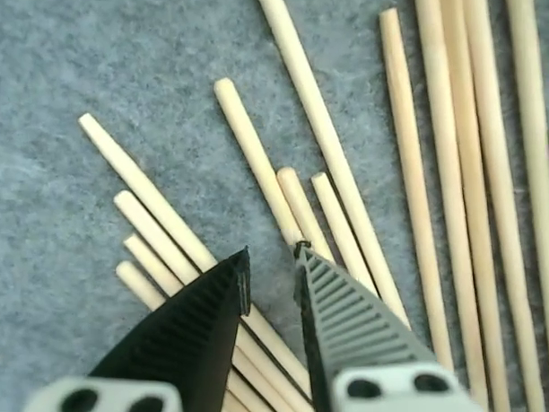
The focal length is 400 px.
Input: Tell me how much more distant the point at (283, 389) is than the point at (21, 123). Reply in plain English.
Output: Around 34 millimeters, I think.
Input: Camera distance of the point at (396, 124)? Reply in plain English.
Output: About 115 millimeters from the camera.
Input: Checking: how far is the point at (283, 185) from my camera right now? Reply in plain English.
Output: Its depth is about 120 millimeters.
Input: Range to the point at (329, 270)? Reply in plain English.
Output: 109 millimeters from the camera.
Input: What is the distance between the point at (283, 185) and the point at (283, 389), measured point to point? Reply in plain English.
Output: About 78 millimeters.
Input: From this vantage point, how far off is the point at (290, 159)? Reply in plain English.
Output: Close to 119 millimeters.
